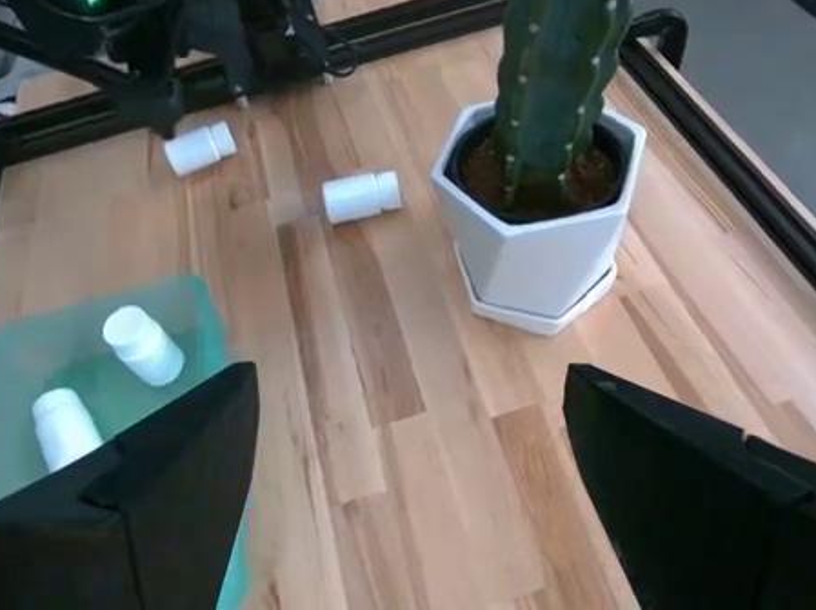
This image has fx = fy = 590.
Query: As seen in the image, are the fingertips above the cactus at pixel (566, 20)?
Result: no
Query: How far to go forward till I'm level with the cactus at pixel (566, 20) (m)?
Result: 0.225 m
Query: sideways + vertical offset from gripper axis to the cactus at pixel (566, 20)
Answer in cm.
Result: right 9.0 cm; up 7.6 cm
